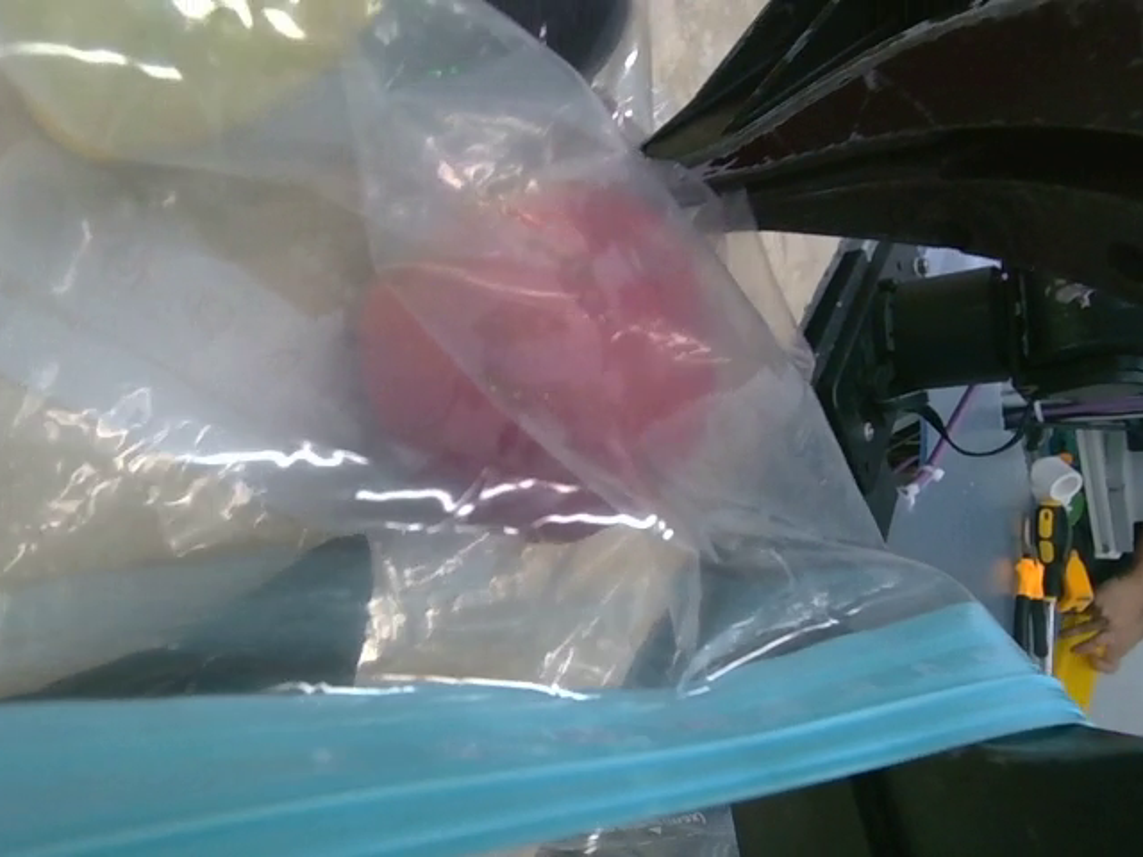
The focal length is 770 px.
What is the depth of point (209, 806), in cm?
8.2
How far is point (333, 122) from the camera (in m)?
0.167
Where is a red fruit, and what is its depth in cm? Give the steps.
Position in the image: (536, 329)
Edges: (529, 477), (548, 192)
Apparent size = sqrt((548 - 529)^2 + (477 - 192)^2) = 286 px
Actual size: about 7.0 cm
Distance = focal length * actual size / apparent size = 770 * 7.0 / 286 = 18.8 cm
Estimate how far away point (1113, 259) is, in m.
0.121
